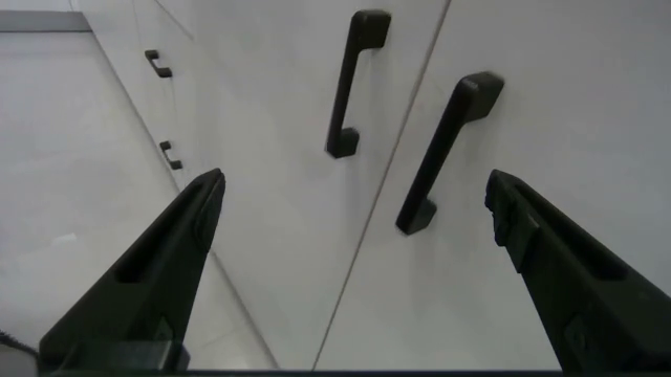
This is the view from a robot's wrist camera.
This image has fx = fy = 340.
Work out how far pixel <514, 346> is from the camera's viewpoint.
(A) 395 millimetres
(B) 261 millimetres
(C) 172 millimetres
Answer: (C) 172 millimetres
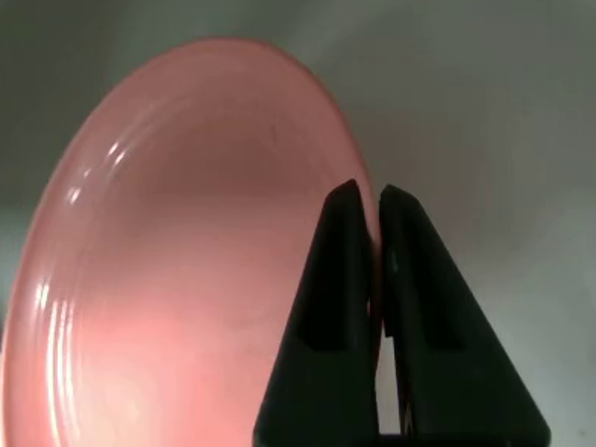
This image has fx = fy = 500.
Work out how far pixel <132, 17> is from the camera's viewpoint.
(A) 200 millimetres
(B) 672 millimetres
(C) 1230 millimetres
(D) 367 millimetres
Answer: (D) 367 millimetres
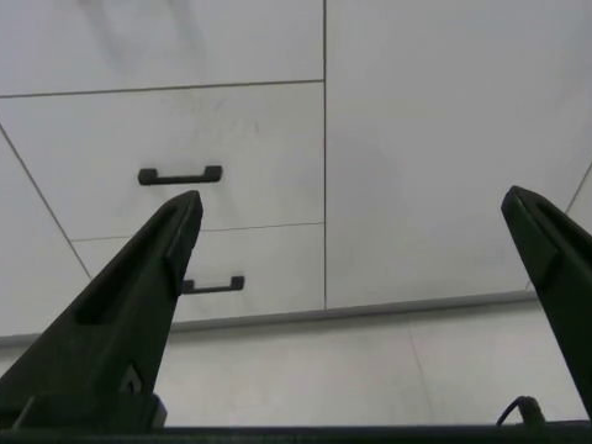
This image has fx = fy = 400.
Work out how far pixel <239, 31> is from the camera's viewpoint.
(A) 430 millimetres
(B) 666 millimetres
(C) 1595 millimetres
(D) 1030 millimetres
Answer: (A) 430 millimetres
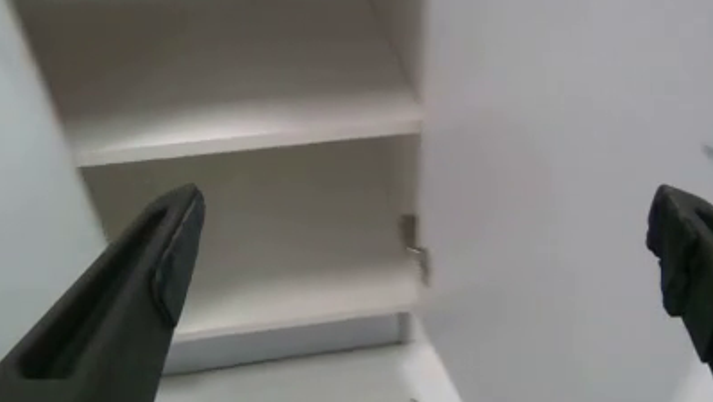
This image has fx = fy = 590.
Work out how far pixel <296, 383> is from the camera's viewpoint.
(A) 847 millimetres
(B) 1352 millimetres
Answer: (A) 847 millimetres
